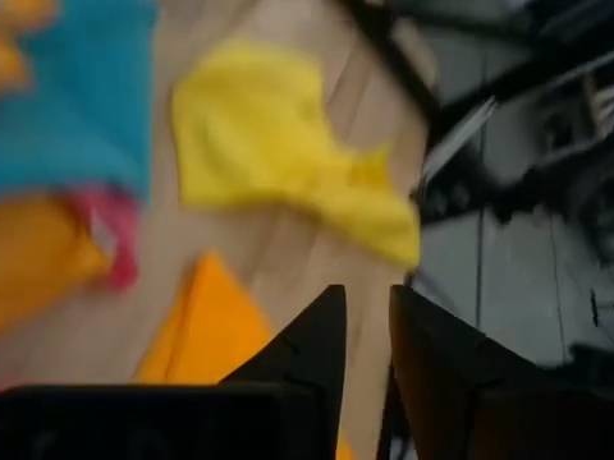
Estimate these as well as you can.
I'd like the distance from the camera to pixel (494,362). Answer in cm. Just the number.

6

Find the depth of pixel (97,348). Answer in cm. Just the number.

24

What's the camera's distance to pixel (393,107) (cm)? Just the number.

63

Could you check if pixel (598,252) is closer to the camera than 800 cm?

yes

If I'm looking through this camera, how far away is pixel (299,67) (cm)? Just the number.

42

Is pixel (392,395) at less than 20 cm from the camera?

no

